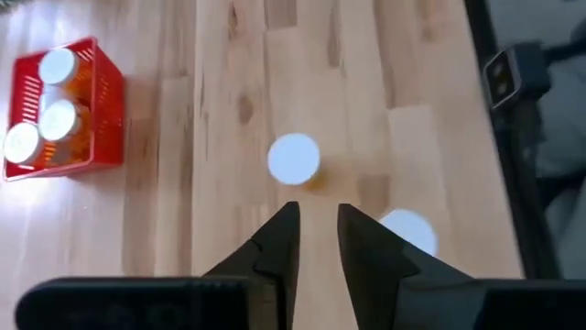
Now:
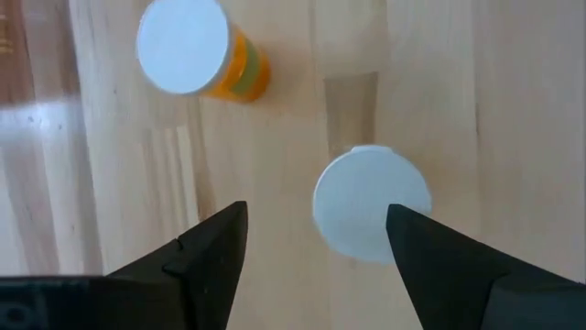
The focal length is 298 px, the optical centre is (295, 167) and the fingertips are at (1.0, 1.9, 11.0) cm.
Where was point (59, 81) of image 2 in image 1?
[178, 173]
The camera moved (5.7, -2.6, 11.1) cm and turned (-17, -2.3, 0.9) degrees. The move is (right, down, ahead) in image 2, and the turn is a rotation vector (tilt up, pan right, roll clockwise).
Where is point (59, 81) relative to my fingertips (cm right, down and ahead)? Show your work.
In image 1: (178, 173)
Lens distortion: small
With the camera's turn undone = (178, 173) rotated by (17, 2.3, -0.9) degrees = (187, 85)
Parallax in x = 187 - 59 = 128 px
Pixels from centre = 187 - 295 = -108 px
Depth = (focal length * move right - pixels from centre * move ahead) / parallax = (298 * 5.7 - (-108) * 11.1) / 128 = (1698.6 - (-1198.8)) / 128 = 2897.4 / 128 = 22.6 cm
Right of the camera ~ -18.2 cm
Down from the camera ~ -6.7 cm
From the fingertips = (right, down, depth) - fingertips = (-18.2, -6.7, 22.6) - (1.0, 1.9, 11.0) = (-19.2, -8.6, 11.6) cm
Between the fingers? no
